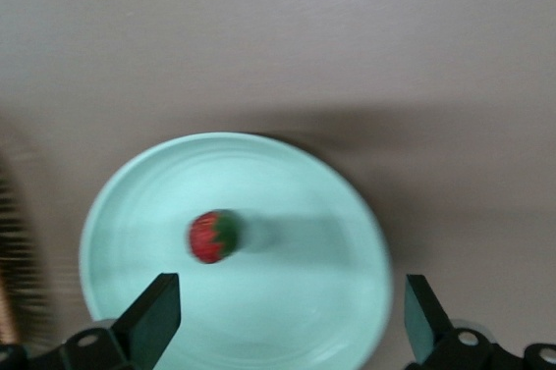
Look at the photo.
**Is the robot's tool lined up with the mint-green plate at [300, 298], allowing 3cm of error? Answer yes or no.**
No.

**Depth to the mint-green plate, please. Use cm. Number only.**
26.2

